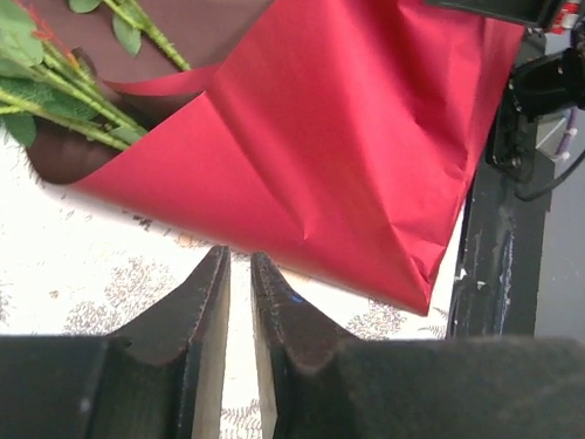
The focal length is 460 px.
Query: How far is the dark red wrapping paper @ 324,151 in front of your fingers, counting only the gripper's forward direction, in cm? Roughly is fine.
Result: 17 cm
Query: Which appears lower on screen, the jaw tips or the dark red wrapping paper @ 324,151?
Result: The jaw tips
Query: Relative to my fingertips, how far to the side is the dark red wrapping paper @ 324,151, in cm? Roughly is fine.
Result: Right by 6 cm
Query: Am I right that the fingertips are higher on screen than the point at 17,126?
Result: No
